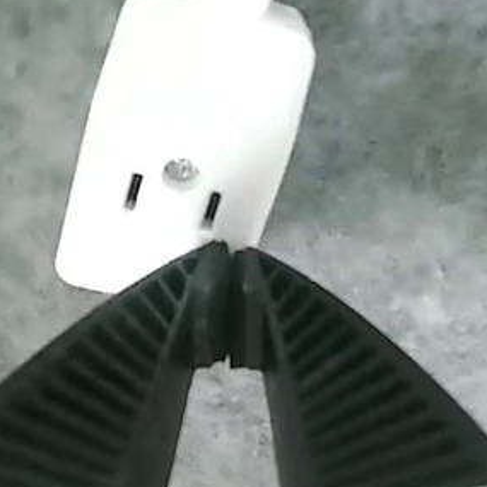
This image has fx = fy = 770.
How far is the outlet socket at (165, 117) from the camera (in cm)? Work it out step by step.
True size ≈ 3.0 cm
Edge pixels: (93, 99), (292, 151)
Apparent size = √((292 - 93)² + (151 - 99)²) = 206 px
Depth = focal length · true size / apparent size = 770 · 3.0 / 206 = 11.2 cm
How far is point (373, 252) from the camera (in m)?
0.141
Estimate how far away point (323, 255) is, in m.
0.142
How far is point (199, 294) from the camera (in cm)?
11.1
